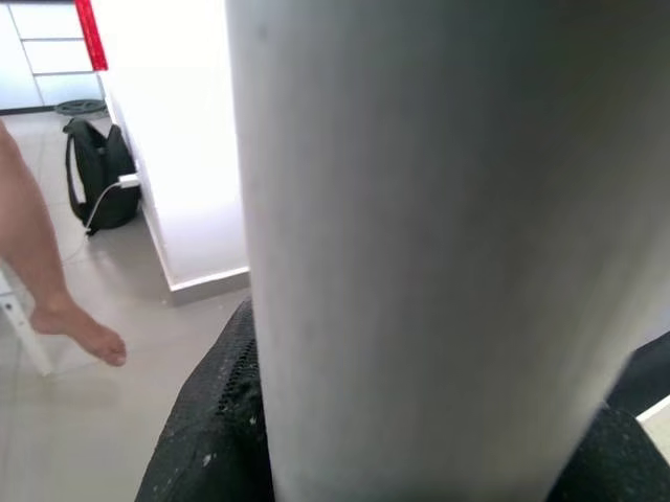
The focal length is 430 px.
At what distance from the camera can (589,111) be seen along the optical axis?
40 mm

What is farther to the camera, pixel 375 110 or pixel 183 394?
pixel 183 394

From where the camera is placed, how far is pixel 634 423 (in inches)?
2.55

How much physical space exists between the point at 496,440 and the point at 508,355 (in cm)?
1.5

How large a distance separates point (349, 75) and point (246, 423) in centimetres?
4.9

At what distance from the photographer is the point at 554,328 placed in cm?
5.0

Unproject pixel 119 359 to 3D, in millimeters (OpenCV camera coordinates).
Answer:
(-452, 232, 892)

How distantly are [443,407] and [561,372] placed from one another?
0.052 ft

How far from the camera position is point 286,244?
51mm

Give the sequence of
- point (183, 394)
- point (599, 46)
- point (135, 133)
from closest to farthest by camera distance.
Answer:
point (599, 46) → point (183, 394) → point (135, 133)

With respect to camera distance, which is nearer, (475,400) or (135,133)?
(475,400)

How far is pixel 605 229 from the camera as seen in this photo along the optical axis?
4.5 cm

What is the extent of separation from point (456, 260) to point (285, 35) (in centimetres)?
2.9

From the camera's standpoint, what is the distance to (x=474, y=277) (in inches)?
1.85

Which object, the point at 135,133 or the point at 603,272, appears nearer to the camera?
the point at 603,272

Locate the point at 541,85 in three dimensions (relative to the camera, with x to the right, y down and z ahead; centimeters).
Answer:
(1.9, -1.5, 3.9)

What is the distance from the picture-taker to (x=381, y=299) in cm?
4.9

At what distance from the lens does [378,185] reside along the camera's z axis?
44mm

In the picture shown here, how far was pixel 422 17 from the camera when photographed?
0.04 metres

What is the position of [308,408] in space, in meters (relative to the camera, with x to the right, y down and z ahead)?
(-0.004, 0.022, 0.058)

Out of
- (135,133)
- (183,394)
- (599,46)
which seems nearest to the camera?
(599,46)
